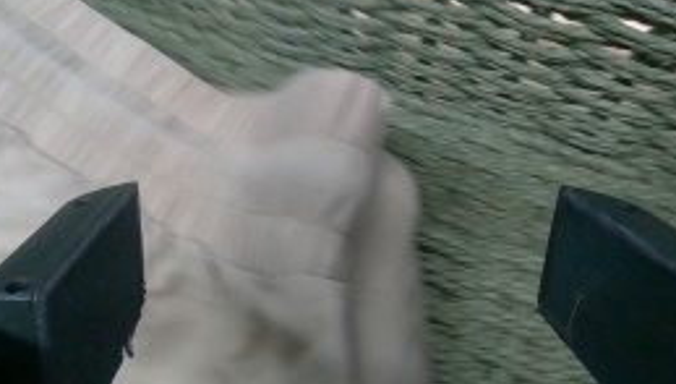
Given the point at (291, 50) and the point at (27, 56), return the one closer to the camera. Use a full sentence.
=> Depth-wise, of the point at (291, 50) and the point at (27, 56), the nearer is the point at (27, 56).
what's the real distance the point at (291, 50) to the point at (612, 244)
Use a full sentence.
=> The Euclidean distance from the point at (291, 50) to the point at (612, 244) measures 5.9 inches.
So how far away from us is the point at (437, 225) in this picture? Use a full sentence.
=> Seen from the camera, the point at (437, 225) lies at a depth of 7.4 inches.
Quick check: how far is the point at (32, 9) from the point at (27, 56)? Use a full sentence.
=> A string stretched from the point at (32, 9) to the point at (27, 56) would measure 0.7 inches.
